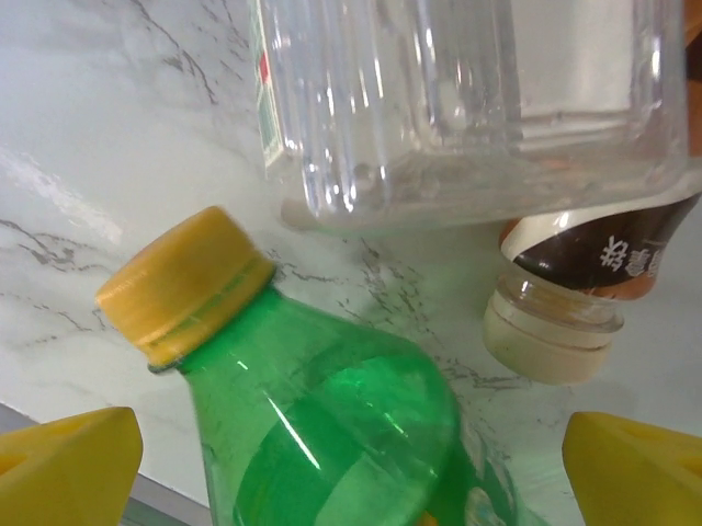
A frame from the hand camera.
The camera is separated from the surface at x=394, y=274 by 0.13 m.
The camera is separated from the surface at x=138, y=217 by 0.11 m.
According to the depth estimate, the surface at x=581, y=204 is 0.09 m from the camera.
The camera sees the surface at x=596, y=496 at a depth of 0.08 m.
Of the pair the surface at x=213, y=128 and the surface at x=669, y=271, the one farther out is the surface at x=669, y=271.
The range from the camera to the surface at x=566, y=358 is 0.11 m.
